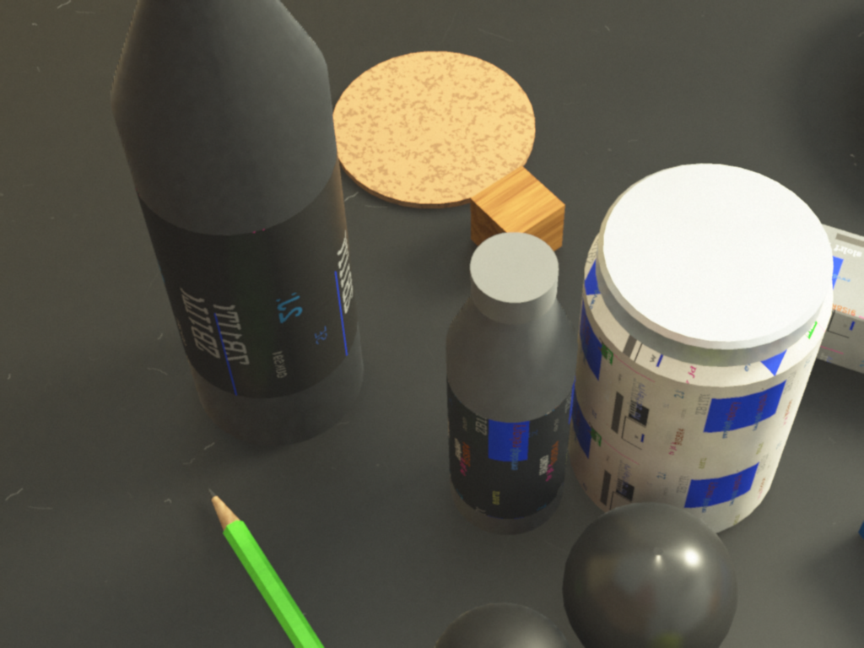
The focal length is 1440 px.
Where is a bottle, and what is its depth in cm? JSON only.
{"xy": [510, 387], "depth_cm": 51.2}
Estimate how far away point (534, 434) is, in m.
0.538
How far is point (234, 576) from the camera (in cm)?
59.7
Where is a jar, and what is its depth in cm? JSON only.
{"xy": [696, 341], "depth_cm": 48.6}
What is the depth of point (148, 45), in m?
0.463
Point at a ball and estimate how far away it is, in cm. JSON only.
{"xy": [650, 580], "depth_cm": 52.1}
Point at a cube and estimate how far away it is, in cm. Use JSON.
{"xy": [517, 210], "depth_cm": 66.4}
